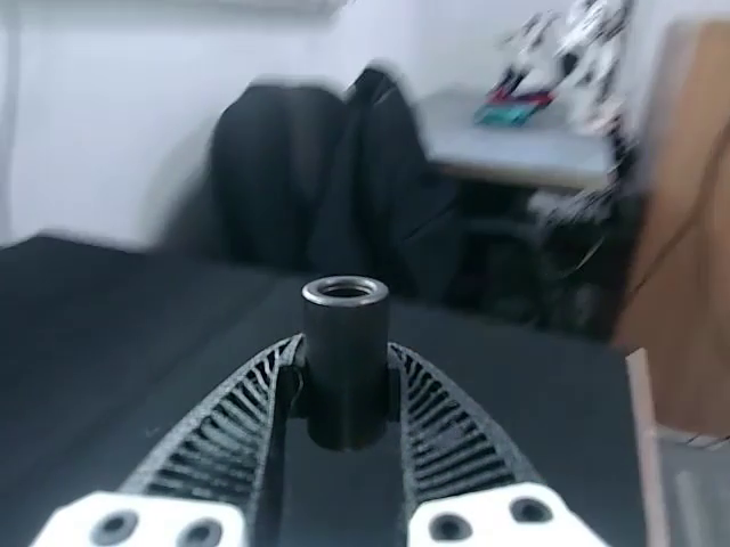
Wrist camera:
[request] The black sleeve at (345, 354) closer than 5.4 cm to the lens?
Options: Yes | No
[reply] No
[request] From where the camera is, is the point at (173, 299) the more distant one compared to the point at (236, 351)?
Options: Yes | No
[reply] Yes
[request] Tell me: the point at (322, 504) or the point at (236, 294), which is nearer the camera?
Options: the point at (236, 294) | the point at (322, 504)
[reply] the point at (322, 504)
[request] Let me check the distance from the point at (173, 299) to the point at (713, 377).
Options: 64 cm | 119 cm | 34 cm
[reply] 119 cm
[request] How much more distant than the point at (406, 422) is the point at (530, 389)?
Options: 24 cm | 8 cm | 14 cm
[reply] 24 cm
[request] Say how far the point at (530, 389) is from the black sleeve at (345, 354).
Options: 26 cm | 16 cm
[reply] 26 cm
